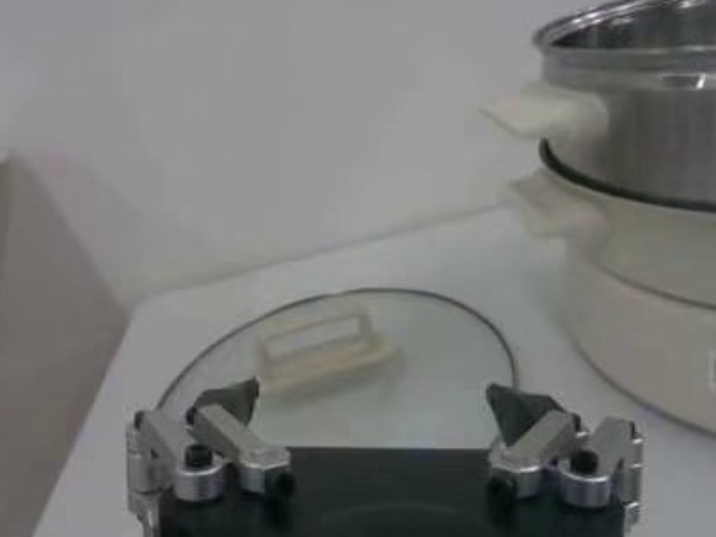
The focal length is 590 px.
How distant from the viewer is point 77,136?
61.2 cm

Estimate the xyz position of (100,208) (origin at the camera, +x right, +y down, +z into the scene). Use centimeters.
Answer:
(-29.0, -6.7, 65.0)

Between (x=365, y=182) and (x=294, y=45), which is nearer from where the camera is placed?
(x=294, y=45)

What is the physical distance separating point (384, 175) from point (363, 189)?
0.095ft

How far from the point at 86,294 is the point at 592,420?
0.576m

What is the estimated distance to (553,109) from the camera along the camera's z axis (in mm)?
304

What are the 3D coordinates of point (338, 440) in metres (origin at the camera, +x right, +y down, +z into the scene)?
(-0.014, 0.118, 0.409)

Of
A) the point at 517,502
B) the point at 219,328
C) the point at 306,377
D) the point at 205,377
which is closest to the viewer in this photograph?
the point at 517,502

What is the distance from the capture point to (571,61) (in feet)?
0.992

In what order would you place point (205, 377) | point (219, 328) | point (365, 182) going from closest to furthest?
point (205, 377), point (219, 328), point (365, 182)

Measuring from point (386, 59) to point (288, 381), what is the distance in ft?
1.164

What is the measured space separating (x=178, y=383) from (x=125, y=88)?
1.021 feet

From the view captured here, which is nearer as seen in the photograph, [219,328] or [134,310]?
[219,328]

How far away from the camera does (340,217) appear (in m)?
0.677

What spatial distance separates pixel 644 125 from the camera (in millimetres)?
278

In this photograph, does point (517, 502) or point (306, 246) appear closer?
point (517, 502)

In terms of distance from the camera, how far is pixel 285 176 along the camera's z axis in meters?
0.651

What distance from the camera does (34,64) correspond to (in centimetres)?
57.6

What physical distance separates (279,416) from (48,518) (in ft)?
0.555

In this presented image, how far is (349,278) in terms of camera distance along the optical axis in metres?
0.607

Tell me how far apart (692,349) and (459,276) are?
0.856 ft

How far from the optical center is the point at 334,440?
1.343 ft

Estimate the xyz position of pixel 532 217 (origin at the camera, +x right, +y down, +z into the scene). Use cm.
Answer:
(10.5, -3.1, 35.5)
